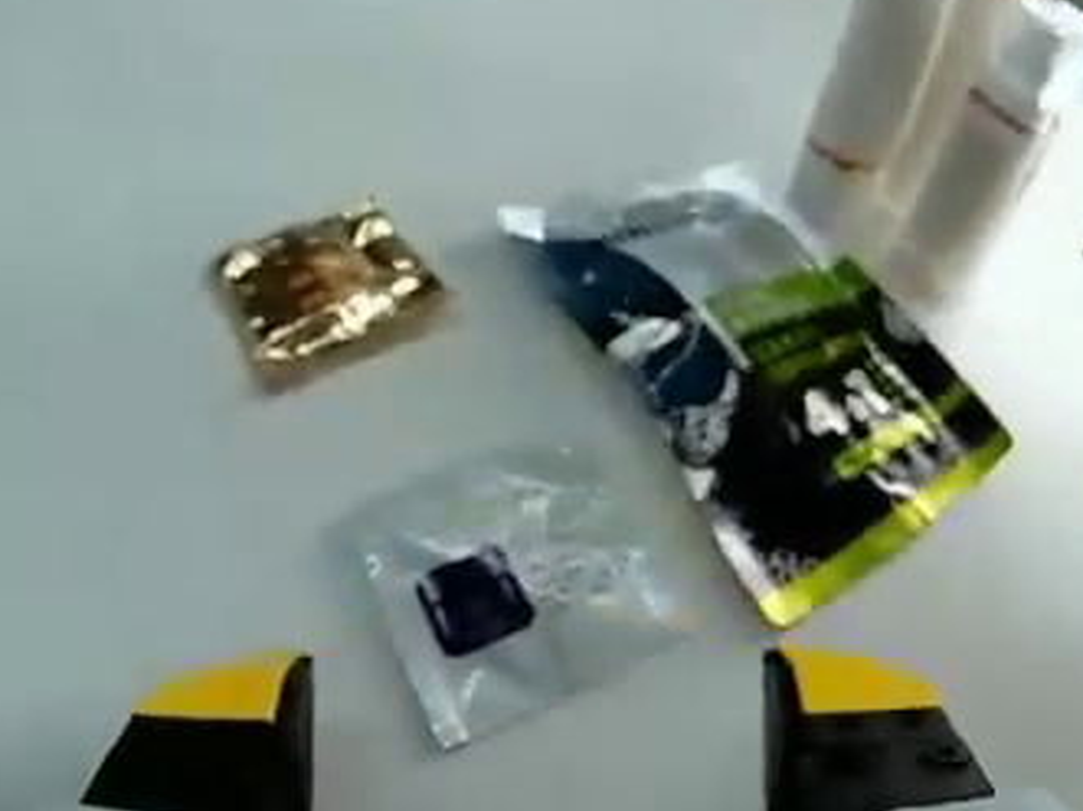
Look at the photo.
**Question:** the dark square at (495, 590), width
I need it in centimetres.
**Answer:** 2.3 cm

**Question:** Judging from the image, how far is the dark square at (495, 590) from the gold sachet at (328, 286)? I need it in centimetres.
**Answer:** 11.0 cm

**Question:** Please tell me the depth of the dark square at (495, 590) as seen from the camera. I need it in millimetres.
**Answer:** 154 mm

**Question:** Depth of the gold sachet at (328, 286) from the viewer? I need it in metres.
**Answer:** 0.212 m

